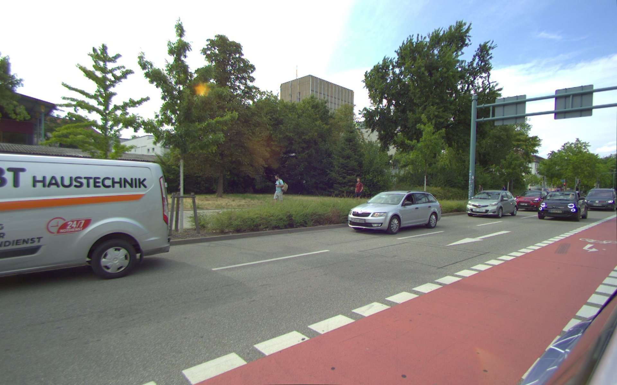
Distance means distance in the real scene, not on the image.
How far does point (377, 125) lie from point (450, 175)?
9434 mm

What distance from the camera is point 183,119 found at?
8.76 m

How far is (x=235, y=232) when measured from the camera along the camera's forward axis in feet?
33.0

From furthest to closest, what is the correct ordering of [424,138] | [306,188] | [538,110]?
[306,188] > [538,110] > [424,138]

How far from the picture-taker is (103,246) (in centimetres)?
545

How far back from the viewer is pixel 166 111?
9291 millimetres

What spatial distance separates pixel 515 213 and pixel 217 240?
17.9 metres

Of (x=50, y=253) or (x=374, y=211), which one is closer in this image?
(x=50, y=253)

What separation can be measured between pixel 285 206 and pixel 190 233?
3.68m

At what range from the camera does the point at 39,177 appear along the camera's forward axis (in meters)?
4.77

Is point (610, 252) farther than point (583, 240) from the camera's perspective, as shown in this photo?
No

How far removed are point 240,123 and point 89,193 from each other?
16.2m

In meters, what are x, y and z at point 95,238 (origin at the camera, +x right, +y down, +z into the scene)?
(-3.37, 0.77, 5.16)

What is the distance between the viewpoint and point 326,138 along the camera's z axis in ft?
121

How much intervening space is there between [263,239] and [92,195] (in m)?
4.93

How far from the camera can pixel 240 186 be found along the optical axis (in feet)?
105

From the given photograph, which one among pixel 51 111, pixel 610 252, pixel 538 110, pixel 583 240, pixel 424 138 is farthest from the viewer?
pixel 51 111

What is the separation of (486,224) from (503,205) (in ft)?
16.9

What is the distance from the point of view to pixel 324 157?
33.3 metres

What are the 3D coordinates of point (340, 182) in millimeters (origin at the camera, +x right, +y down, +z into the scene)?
(3426, -606, 30016)

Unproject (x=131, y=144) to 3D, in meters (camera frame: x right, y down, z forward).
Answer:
(-10.22, -2.51, 18.84)

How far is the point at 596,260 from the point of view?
22.4ft
